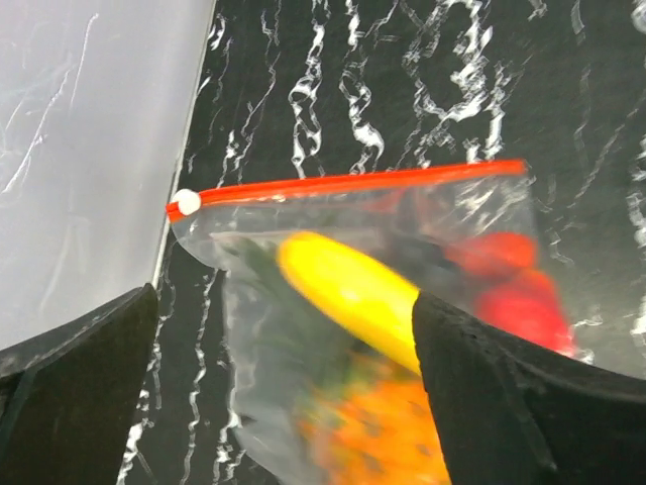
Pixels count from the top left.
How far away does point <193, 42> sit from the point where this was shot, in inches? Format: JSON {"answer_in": 17.2}
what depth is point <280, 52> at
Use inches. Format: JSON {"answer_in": 16.4}
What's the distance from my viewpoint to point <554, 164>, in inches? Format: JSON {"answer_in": 13.4}
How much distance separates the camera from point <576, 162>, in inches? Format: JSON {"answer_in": 13.3}
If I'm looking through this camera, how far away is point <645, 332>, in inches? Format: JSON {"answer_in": 12.0}
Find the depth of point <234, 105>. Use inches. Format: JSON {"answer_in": 16.3}
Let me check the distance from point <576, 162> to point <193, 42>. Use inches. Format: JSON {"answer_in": 14.4}
